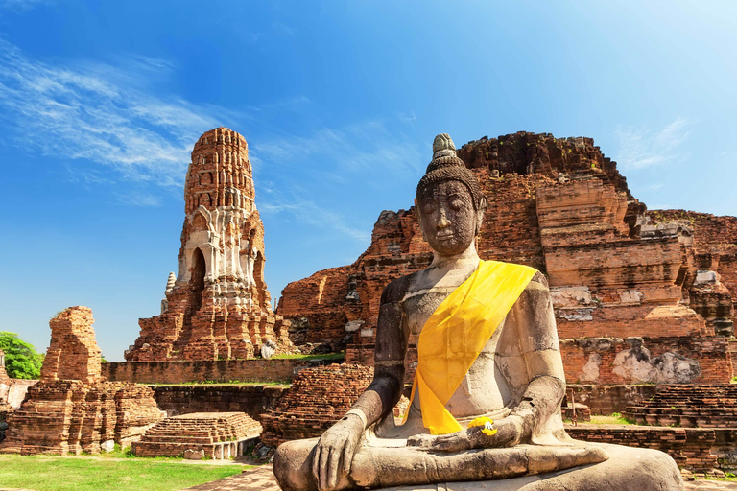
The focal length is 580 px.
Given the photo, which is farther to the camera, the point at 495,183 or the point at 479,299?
the point at 495,183

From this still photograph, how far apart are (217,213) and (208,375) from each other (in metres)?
7.15

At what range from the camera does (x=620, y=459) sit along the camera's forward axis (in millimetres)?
2838

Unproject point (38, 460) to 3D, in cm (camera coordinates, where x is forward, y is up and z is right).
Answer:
(1144, -427, -653)

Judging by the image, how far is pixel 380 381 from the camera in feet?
12.6

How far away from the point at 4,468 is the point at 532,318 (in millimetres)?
10845

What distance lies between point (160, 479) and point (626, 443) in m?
6.57

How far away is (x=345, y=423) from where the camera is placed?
10.7 ft

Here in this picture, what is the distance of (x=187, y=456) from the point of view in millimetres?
11086

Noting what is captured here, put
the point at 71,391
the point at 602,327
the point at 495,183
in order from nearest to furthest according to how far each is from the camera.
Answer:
1. the point at 602,327
2. the point at 71,391
3. the point at 495,183

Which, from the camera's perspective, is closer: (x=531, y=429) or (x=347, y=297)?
(x=531, y=429)

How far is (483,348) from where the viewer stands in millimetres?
3529

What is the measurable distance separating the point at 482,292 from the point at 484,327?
0.77 ft

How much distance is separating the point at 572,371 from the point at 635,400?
1.10m

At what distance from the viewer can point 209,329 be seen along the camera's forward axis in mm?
19625

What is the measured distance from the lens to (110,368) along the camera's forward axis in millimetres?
18906

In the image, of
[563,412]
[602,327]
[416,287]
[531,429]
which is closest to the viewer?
[531,429]

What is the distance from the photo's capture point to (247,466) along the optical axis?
987 cm

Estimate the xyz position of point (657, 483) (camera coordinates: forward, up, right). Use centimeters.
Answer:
(273, -113, 137)

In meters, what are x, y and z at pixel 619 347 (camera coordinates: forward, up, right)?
(9.66, -1.71, 4.20)

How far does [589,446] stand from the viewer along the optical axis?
2.97 meters

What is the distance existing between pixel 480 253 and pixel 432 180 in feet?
30.3
